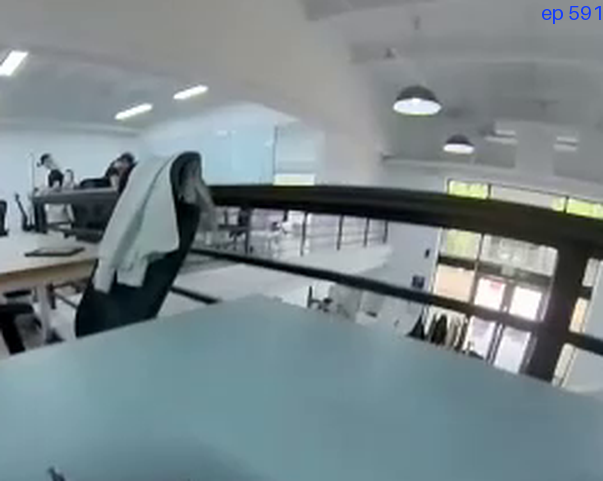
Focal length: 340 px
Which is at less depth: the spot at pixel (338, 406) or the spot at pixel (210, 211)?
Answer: the spot at pixel (338, 406)
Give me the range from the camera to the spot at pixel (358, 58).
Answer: approx. 5.732 meters
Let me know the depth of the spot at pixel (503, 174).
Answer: approx. 6.707 meters
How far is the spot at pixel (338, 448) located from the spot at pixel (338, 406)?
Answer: approx. 0.078 meters
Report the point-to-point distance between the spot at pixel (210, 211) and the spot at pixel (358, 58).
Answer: approx. 5.631 meters
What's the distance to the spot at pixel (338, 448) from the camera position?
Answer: approx. 0.311 meters
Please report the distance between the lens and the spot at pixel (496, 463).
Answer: approx. 0.310 meters
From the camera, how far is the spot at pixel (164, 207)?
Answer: approx. 0.859 meters
